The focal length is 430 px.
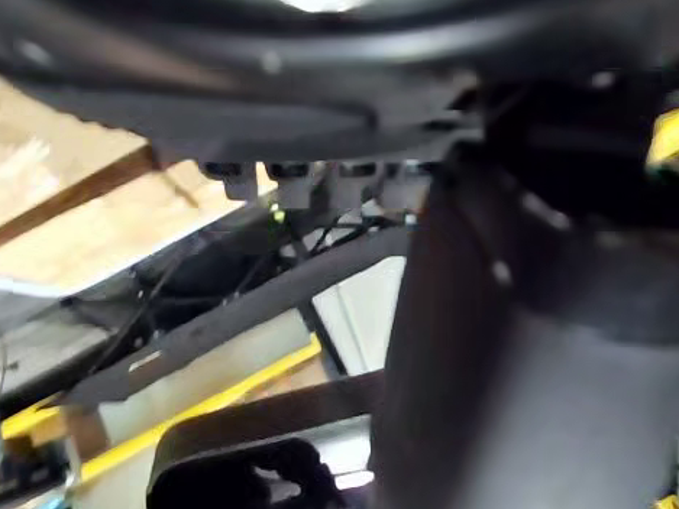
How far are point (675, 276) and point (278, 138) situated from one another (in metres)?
0.050

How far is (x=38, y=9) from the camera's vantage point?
0.044 meters

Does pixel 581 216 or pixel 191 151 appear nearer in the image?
pixel 581 216

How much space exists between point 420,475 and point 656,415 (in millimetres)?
31

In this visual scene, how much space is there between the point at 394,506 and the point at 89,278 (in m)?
0.508

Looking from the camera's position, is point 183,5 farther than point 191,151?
No

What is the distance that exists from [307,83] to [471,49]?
0.73 inches

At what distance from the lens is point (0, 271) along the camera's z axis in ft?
1.332

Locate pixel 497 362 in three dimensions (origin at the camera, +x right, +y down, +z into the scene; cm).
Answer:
(1.8, 1.3, 5.2)

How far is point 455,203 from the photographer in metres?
0.052

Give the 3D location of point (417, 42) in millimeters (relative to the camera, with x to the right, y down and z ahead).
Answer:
(8, -23, 48)

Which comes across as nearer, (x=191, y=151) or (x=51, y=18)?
(x=51, y=18)

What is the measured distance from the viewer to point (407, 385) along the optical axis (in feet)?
0.214

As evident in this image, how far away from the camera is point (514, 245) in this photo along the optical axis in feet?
0.154

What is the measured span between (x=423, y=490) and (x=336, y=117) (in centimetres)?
5.4

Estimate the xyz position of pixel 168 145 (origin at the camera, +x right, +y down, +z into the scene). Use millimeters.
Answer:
(-27, -17, 67)

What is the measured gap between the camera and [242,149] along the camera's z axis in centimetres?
6.9

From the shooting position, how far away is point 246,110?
0.183ft

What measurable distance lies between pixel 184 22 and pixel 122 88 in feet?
0.041

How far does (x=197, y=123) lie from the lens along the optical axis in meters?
0.059

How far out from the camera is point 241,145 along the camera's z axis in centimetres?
6.7
